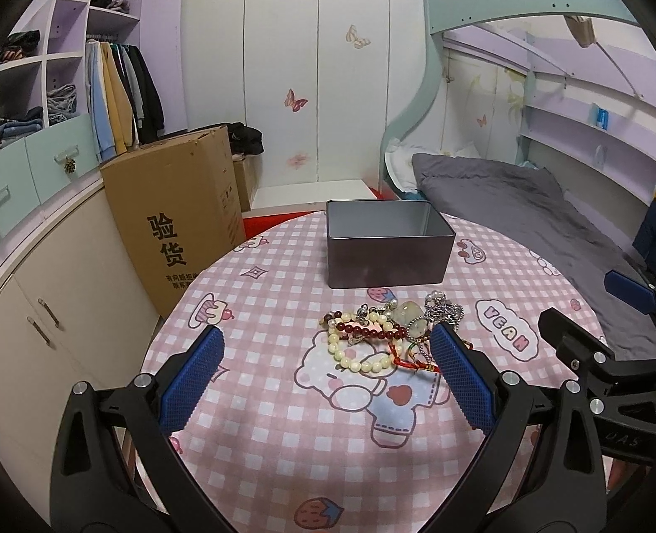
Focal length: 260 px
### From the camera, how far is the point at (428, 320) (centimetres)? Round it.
24 cm

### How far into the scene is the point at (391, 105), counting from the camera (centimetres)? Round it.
122 cm

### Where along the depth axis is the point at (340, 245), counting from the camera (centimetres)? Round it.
26 cm

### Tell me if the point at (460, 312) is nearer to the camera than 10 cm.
No

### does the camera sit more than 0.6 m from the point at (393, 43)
Yes

